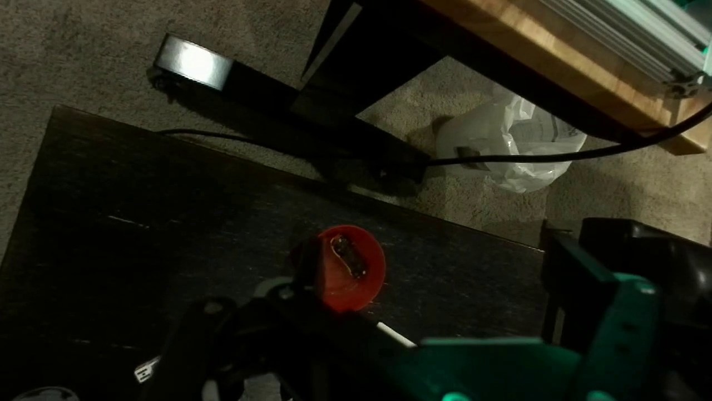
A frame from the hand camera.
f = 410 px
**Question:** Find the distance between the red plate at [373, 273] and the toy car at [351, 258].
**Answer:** Roughly 3.9 centimetres.

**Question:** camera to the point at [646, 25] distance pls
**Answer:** Roughly 35.0 centimetres.

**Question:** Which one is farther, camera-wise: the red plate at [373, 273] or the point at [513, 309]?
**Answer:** The point at [513, 309].

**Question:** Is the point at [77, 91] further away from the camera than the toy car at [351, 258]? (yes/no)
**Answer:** Yes.

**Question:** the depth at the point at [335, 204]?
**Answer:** Roughly 60.2 centimetres.

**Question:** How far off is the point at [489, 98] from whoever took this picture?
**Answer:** Roughly 117.1 centimetres.

